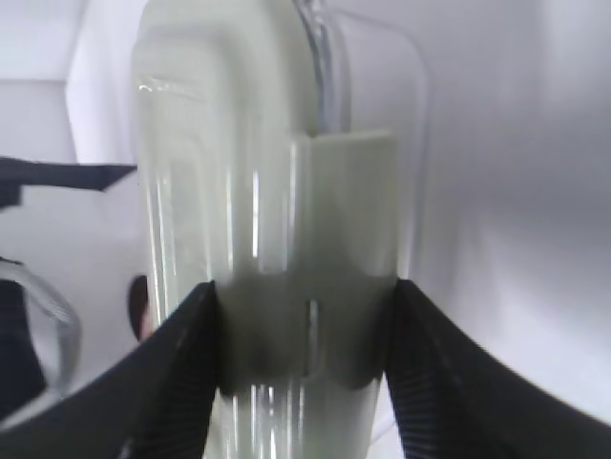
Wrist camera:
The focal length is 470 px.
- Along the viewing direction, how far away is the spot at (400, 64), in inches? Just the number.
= 6.2
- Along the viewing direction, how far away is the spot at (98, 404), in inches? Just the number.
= 2.7
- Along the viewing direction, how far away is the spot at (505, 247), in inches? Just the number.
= 5.3
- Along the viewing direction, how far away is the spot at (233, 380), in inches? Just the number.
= 4.2
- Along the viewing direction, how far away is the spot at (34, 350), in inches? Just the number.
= 12.0
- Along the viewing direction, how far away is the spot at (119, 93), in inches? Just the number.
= 20.2
